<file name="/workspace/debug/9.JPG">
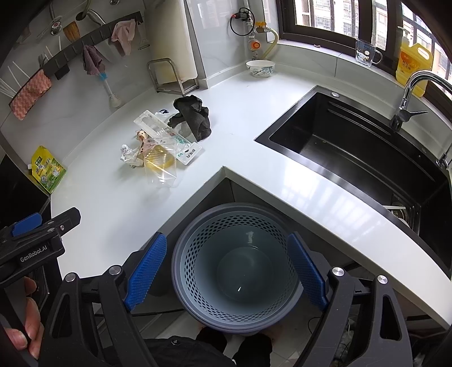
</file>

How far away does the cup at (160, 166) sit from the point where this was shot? 14.4 inches
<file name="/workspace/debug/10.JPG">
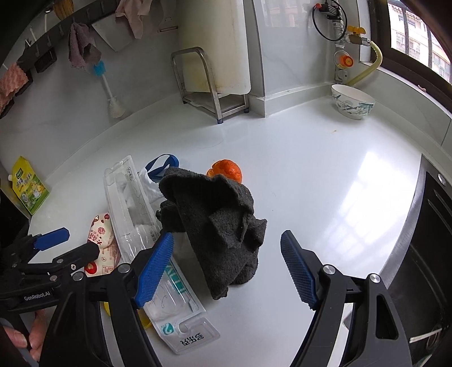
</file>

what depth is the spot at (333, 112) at 12.9 inches
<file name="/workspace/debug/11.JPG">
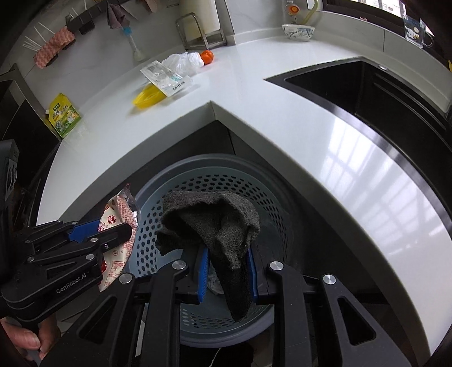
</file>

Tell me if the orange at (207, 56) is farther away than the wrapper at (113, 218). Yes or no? yes
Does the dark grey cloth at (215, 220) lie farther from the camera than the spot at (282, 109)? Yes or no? no
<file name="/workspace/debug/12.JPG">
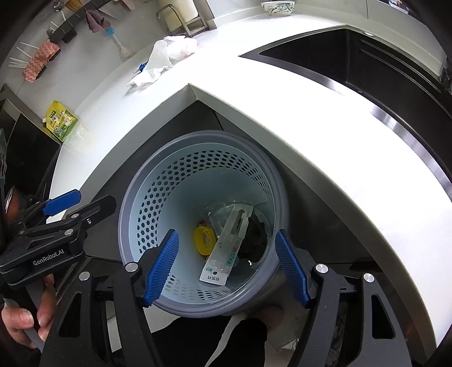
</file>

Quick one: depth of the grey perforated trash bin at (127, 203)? 10.5 inches
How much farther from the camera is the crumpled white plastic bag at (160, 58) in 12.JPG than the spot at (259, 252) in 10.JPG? 4.1 inches
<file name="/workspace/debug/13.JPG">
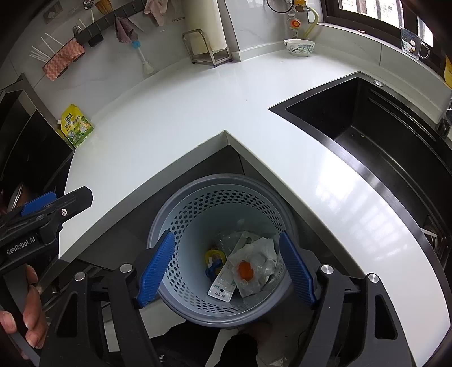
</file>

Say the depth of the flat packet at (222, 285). 14.3 inches
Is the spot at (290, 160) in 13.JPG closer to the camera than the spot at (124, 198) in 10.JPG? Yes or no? no
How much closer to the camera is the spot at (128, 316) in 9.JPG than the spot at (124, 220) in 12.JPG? 8.2 inches
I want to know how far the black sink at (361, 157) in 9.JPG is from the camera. 20.6 inches
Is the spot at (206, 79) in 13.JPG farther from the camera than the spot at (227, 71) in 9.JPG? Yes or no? no
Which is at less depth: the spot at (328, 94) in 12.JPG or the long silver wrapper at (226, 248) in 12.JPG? the spot at (328, 94) in 12.JPG
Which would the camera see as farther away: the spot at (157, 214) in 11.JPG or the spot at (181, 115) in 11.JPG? the spot at (157, 214) in 11.JPG
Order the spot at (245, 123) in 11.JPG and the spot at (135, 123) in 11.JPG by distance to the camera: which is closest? the spot at (245, 123) in 11.JPG
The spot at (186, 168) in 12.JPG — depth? 12.8 inches
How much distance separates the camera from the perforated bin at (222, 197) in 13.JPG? 14.7 inches
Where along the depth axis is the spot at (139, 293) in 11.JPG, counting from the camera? 2.4 inches
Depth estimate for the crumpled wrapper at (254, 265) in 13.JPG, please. 15.0 inches
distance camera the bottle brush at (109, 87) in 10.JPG 12.6 inches
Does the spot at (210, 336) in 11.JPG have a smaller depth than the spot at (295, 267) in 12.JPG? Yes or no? no
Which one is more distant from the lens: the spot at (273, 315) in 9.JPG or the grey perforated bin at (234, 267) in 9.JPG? the grey perforated bin at (234, 267) in 9.JPG
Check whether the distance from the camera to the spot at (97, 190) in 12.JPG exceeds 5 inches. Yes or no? yes
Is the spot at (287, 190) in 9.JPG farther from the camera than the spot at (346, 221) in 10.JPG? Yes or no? yes
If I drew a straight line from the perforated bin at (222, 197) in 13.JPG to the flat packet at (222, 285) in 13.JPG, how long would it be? 8.0 inches
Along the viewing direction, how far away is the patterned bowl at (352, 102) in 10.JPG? 10.3 inches
